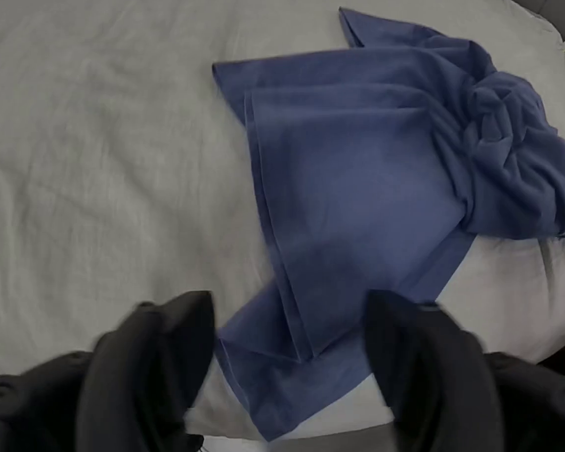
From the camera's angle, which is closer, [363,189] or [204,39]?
[363,189]

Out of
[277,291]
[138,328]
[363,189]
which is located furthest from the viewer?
[363,189]

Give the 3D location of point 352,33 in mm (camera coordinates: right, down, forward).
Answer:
(77, -208, 249)

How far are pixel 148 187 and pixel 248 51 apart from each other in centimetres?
16.2

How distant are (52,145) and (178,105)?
0.109 metres

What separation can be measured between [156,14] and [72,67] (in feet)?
0.385

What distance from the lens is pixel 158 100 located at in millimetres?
191

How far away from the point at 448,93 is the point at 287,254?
0.205m

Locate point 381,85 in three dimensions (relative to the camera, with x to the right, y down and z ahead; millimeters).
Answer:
(85, -116, 206)

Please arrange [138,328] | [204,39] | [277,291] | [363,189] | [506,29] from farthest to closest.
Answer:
[506,29], [204,39], [363,189], [277,291], [138,328]

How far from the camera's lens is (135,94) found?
0.625 feet

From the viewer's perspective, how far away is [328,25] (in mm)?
262

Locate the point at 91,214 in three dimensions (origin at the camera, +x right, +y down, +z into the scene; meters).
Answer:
(-0.121, -0.002, 0.152)

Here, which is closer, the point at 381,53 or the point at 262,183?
the point at 262,183

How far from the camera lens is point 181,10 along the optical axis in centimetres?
24.2

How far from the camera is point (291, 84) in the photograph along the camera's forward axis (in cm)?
20.4

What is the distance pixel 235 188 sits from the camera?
17.4cm

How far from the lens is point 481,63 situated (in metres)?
0.202

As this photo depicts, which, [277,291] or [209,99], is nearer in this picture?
[277,291]

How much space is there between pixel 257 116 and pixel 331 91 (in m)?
0.067

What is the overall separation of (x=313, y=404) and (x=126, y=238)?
14.0 centimetres

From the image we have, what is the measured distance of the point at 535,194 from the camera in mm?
154

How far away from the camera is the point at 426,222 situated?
0.176 metres
